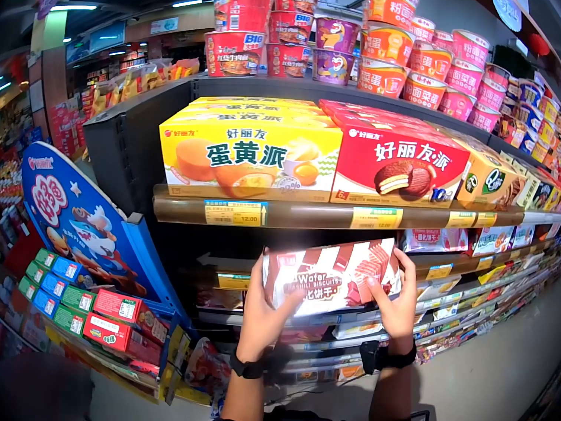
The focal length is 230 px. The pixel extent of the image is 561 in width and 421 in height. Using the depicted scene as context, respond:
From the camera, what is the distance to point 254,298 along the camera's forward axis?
321 millimetres

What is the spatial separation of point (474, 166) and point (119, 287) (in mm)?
733

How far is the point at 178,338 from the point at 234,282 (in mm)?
180

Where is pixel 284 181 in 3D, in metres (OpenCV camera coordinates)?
(0.005, -0.038, 0.298)

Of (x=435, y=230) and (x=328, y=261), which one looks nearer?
(x=328, y=261)

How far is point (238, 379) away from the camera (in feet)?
0.91

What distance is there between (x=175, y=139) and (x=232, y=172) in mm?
86

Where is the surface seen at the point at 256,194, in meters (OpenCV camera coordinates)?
(-0.032, -0.022, 0.308)

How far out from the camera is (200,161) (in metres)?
0.28

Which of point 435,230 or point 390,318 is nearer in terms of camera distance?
point 390,318

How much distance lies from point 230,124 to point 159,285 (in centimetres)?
28.3

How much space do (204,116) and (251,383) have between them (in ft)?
1.30

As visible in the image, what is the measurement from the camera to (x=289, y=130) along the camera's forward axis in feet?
0.84

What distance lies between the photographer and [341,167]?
29.1 centimetres

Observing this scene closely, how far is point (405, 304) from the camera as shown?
0.30 meters

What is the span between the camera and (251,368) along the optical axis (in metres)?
0.28

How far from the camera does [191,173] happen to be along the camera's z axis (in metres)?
0.29

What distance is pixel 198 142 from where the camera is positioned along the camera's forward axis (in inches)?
10.27

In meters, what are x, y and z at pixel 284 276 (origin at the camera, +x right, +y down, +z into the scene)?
(0.005, 0.101, 0.342)

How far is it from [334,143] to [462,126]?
60.4 centimetres
